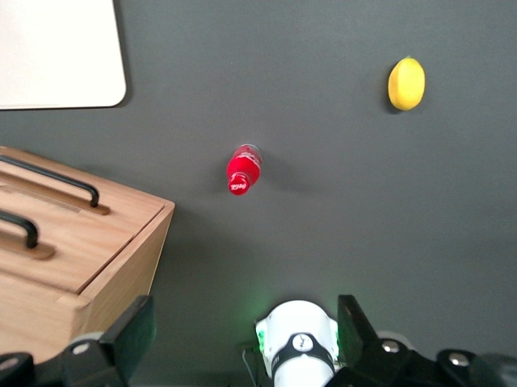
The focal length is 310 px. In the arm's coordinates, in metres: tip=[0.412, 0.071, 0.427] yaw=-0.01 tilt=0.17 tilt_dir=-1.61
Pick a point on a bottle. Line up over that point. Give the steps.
Bottle: pixel (243, 169)
Where the gripper would land: (257, 161)
Offset right in the image ≈ -0.019 m
Offset up in the image ≈ 0.000 m
Image right, in the arm's axes = (cos(yaw), sin(yaw)) = (cos(-0.01), sin(-0.01)) = (1.000, -0.010)
Image up, in the arm's axes = (-sin(yaw), cos(yaw)) = (0.010, 1.000)
Move = offset right × image right + offset up × image up = -0.019 × (1.000, -0.010) + 0.000 × (0.010, 1.000) = (-0.019, 0.000) m
Goal = tip + move = (0.412, 0.071) + (-0.019, 0.000) = (0.393, 0.071) m
Distance to move = √((-0.019)² + 0.000²) = 0.019 m
Already lined up (within 0.02 m)? 0.019 < 0.02, so yes
